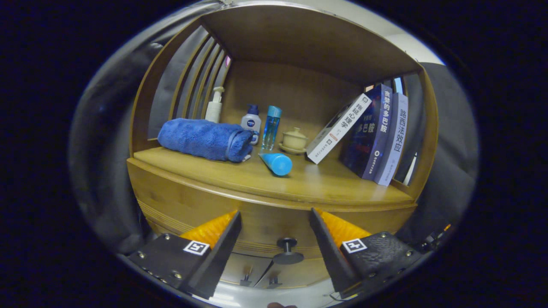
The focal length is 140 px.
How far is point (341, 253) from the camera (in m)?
0.064
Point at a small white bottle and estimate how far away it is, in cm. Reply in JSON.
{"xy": [251, 122], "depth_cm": 39.5}
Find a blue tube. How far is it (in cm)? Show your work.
Pixel: (277, 164)
Edge pixels: (268, 168), (285, 155)
Apparent size = √((285 - 268)² + (168 - 155)²) = 21 px
Actual size ≈ 3.1 cm
Depth = focal length × actual size / apparent size = 140 × 3.1 / 21 = 20.7 cm
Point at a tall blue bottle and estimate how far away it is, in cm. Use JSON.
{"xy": [271, 127], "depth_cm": 38.6}
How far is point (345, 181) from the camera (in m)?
0.236
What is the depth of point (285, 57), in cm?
35.5
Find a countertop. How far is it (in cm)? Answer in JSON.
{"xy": [325, 185], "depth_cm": 20.1}
